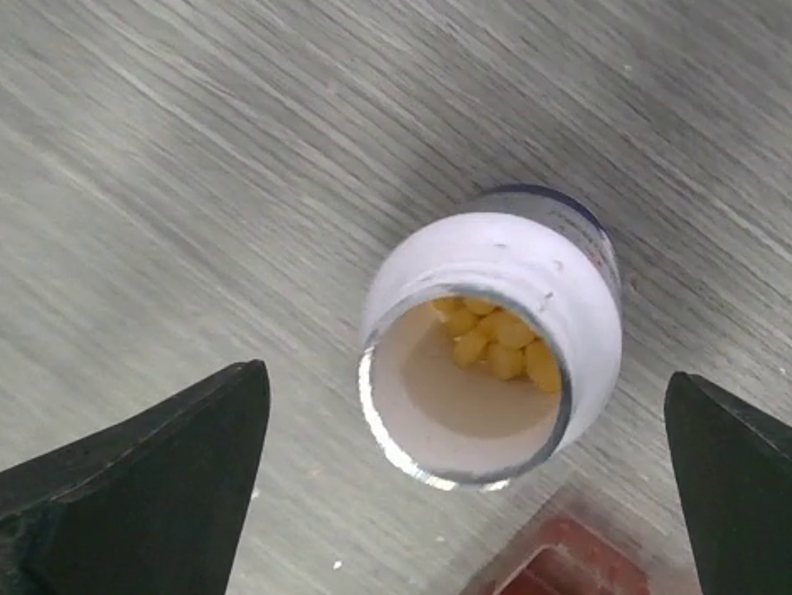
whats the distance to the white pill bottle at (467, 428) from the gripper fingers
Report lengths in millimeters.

26 millimeters

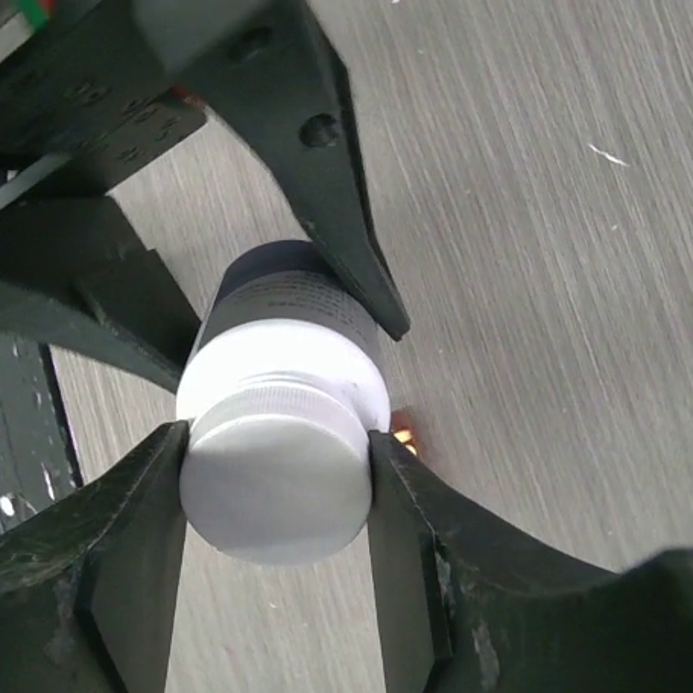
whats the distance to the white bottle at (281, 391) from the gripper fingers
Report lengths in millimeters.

23 millimeters

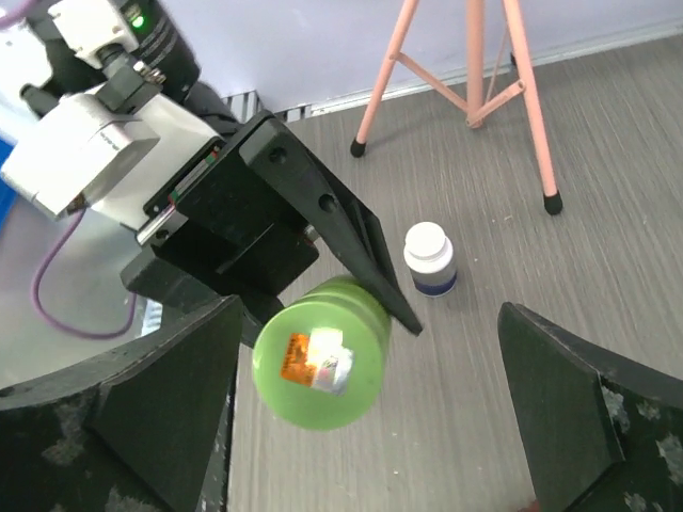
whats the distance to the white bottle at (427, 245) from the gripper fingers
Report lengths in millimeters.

308 millimeters

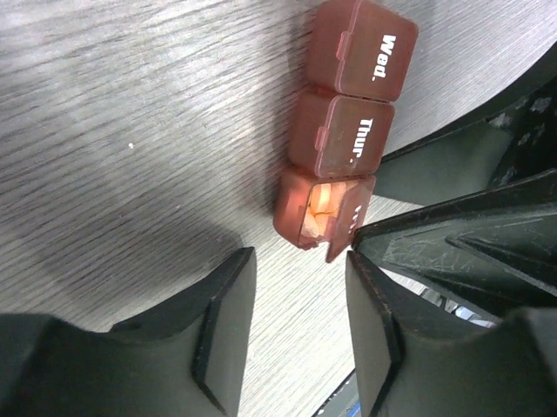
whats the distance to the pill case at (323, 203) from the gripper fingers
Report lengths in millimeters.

24 millimeters

